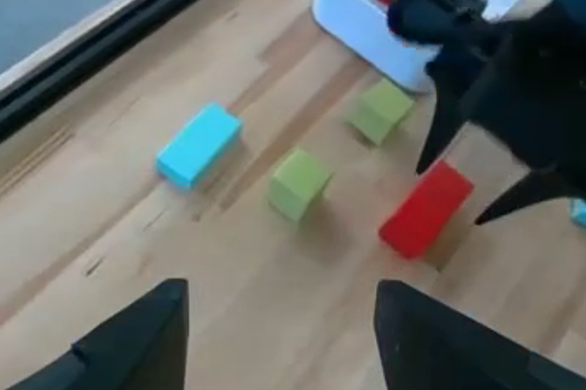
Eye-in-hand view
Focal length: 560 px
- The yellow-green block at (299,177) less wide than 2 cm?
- no
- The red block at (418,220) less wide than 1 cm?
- no
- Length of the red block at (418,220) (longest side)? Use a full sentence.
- The true length of the red block at (418,220), not its pixel size, is 6.5 cm.
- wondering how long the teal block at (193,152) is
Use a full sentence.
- The estimate for the length of the teal block at (193,152) is 6.1 cm.
